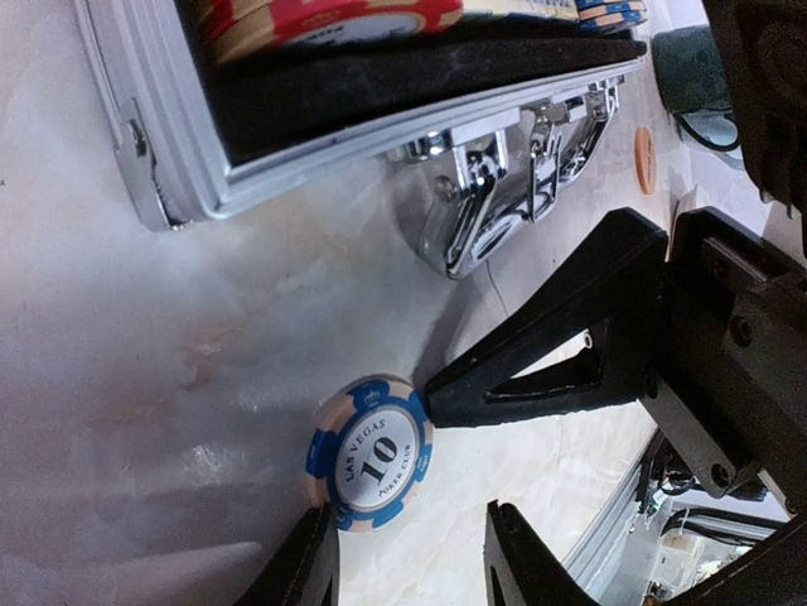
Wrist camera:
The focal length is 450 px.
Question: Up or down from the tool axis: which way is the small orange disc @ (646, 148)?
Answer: up

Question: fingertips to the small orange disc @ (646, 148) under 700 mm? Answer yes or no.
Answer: yes

